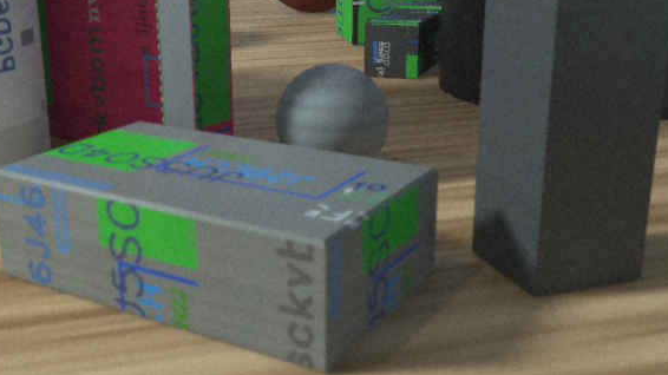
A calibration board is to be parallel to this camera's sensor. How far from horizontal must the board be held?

about 71°

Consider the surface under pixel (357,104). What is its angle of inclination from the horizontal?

about 63°

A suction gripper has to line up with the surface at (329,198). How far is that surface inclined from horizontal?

about 0°

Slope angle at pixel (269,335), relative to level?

about 90°

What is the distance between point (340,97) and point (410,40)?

about 142 mm

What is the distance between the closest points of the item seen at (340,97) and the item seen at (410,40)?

about 115 mm

